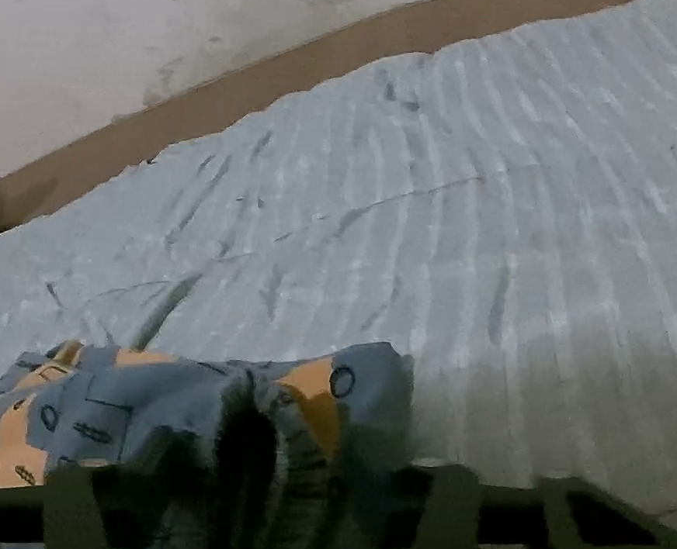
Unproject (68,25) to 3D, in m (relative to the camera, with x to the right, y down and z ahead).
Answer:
(-0.705, -0.688, 1.345)

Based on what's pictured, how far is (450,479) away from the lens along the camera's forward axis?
0.293 feet

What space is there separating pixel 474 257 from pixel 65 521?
212 millimetres

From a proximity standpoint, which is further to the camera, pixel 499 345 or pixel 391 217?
pixel 391 217

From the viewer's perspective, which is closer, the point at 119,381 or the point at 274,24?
the point at 119,381

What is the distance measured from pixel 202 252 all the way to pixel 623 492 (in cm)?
31.3

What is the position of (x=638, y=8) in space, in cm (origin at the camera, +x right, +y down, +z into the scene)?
(27.0, -23.2, 42.3)

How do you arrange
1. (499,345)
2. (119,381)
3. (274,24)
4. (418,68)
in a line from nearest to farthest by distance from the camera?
(119,381) → (499,345) → (418,68) → (274,24)

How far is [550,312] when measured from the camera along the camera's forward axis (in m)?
0.201

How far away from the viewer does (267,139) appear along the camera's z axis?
1.676ft

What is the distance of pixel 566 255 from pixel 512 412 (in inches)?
3.50

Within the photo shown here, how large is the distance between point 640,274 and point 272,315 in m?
0.169

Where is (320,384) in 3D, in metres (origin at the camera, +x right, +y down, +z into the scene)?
(-0.006, 0.036, 0.189)

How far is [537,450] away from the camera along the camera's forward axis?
0.494ft

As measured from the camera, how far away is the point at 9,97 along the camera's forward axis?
148.6 cm

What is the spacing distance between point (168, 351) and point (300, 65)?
2.954 ft

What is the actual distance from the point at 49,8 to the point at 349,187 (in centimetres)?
140.9

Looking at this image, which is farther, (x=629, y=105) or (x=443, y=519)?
(x=629, y=105)

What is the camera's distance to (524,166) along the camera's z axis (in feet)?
0.984

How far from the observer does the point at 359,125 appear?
0.426 meters

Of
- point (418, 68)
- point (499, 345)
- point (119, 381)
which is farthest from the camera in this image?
point (418, 68)

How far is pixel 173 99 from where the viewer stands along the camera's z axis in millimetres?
1354

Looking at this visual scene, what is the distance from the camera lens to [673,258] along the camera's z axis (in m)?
0.199
